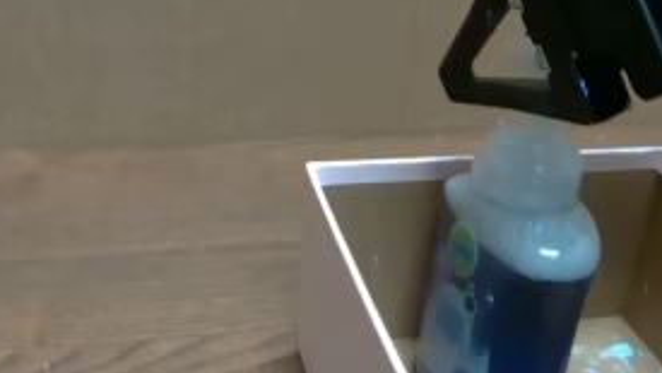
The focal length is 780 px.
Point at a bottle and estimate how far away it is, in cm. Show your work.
Location: (516, 263)
Endpoints: (432, 275), (584, 300)
Apparent span = √((584 − 432)² + (300 − 275)²) = 154 px
Actual span ≈ 6.1 cm
Depth = focal length × actual span ÷ apparent span = 780 × 6.1 ÷ 154 = 30.9 cm
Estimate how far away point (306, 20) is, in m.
0.588
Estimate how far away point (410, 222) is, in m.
0.370
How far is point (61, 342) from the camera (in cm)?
39.2
